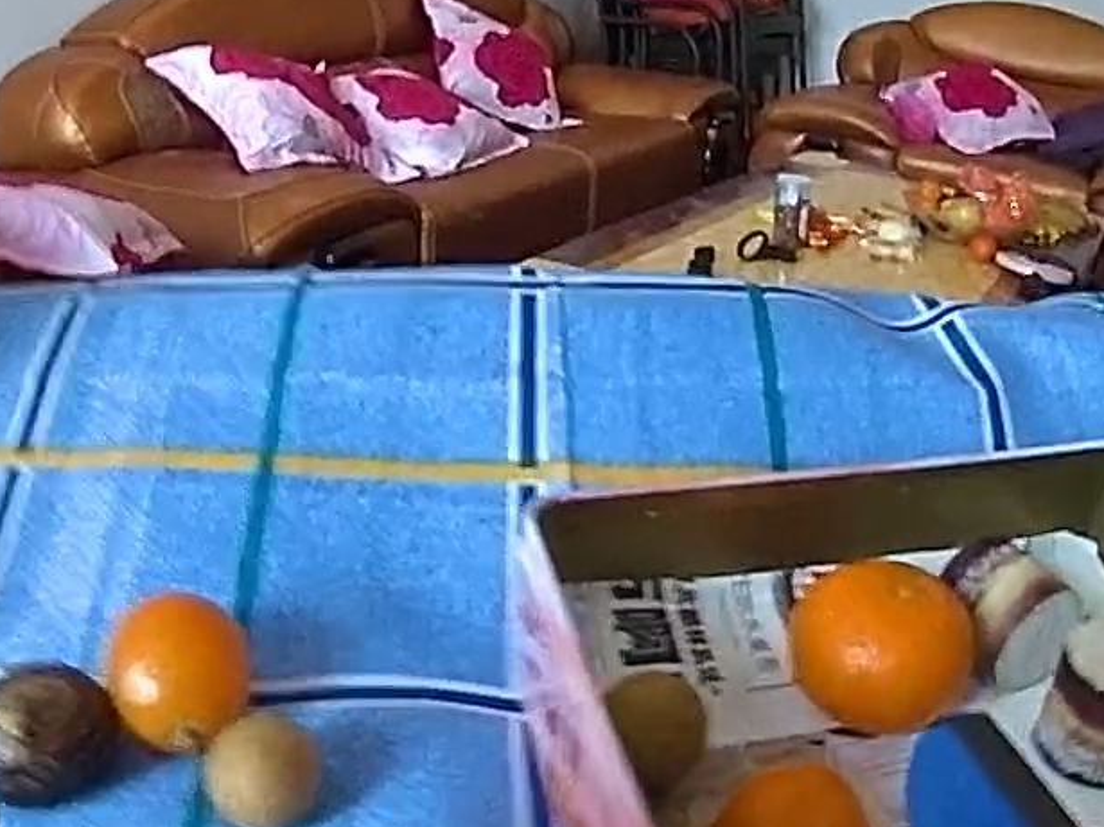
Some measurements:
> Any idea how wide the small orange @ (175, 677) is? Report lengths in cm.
3.4
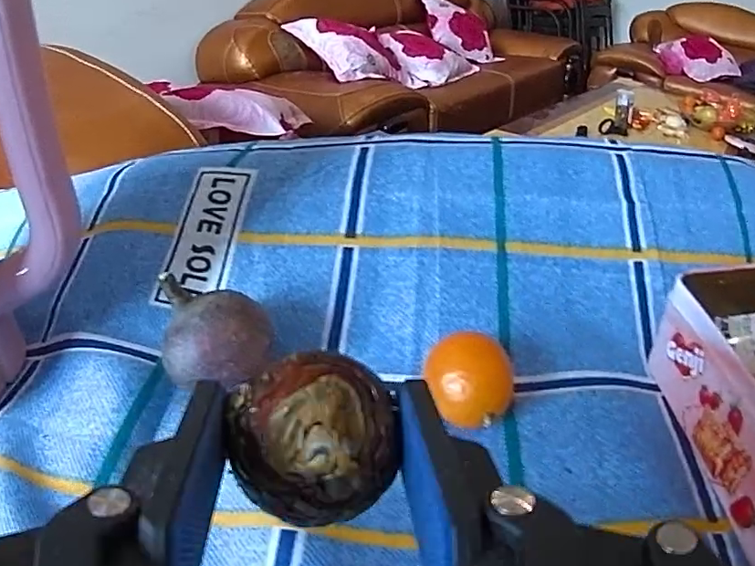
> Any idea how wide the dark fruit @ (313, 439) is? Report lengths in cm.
3.5
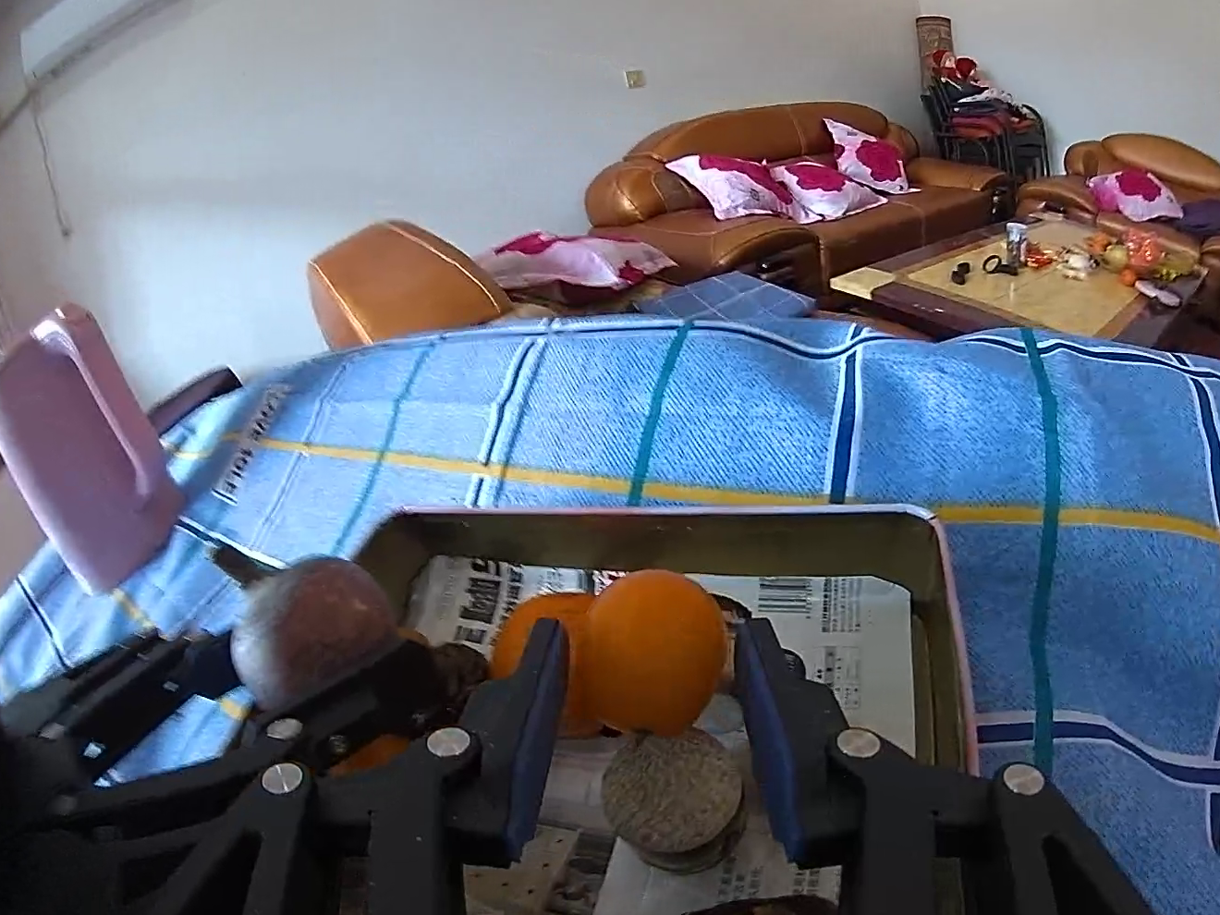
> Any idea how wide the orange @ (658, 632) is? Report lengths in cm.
2.6
